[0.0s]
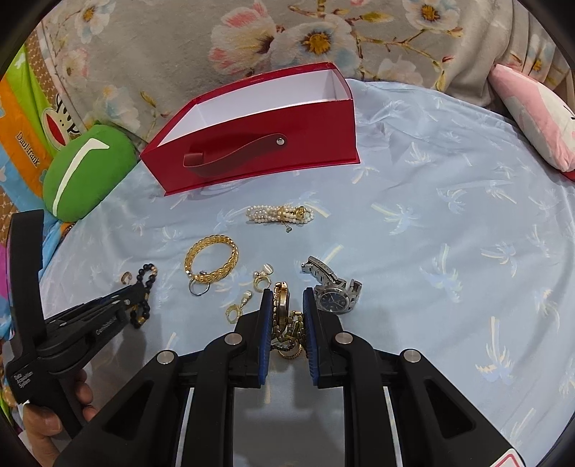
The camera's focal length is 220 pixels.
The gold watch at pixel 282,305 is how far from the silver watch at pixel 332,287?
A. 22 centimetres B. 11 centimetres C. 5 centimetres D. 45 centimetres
C
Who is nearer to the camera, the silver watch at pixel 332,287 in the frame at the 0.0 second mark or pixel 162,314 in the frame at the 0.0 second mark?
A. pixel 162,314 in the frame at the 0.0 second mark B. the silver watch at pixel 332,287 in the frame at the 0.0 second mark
B
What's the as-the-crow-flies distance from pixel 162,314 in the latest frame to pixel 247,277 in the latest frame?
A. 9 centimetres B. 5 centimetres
A
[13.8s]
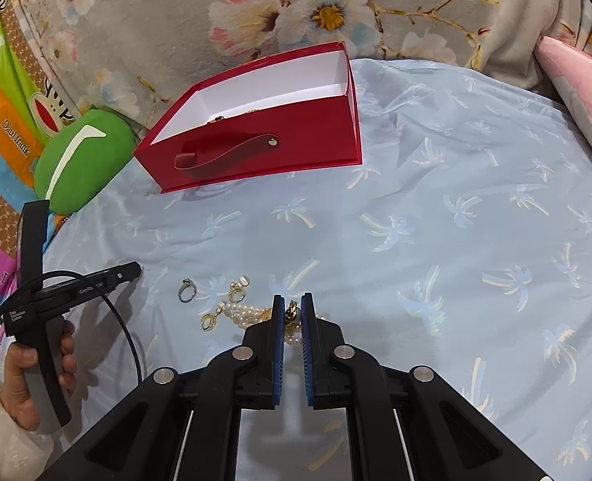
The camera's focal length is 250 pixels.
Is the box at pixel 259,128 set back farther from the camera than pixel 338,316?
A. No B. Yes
B
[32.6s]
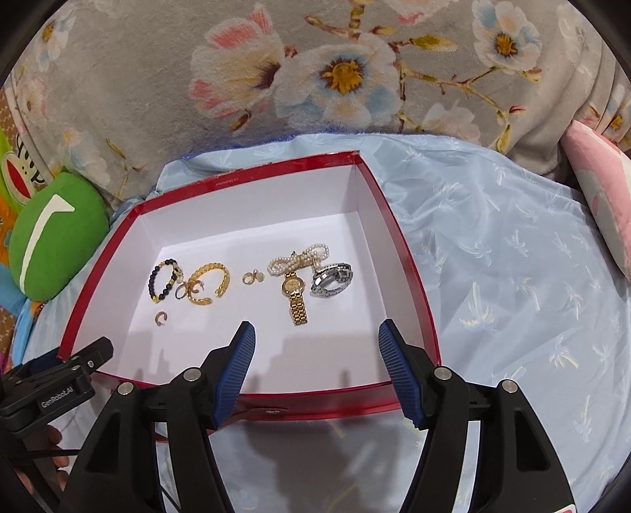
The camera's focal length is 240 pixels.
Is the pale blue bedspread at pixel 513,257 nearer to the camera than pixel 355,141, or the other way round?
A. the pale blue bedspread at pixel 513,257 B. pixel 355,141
A
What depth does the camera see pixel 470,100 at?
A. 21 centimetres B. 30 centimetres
B
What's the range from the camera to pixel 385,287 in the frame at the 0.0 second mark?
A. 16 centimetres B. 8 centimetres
A
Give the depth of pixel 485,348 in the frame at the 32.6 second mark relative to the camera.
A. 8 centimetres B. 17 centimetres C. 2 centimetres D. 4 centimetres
B
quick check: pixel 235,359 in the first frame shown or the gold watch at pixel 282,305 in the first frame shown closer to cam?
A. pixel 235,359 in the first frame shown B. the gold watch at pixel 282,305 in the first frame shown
A
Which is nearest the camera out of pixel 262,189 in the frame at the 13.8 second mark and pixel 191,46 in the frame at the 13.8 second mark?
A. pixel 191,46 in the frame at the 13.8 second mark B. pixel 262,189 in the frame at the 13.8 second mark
B
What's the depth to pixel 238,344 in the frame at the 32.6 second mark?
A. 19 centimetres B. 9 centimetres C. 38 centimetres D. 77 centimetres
B
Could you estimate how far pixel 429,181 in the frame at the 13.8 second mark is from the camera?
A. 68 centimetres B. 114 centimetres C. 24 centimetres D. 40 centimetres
C
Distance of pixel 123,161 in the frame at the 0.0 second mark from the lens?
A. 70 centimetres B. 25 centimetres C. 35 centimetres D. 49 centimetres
D
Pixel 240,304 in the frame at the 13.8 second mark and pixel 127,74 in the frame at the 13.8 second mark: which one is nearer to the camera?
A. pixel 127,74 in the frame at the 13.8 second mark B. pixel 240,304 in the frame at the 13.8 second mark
B
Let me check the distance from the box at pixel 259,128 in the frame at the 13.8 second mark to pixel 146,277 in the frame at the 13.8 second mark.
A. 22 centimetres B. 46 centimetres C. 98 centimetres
A
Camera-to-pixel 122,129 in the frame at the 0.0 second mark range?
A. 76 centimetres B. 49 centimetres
B
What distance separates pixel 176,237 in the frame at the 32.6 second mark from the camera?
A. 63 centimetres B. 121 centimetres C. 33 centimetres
C
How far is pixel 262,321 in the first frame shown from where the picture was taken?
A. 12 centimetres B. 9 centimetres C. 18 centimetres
B
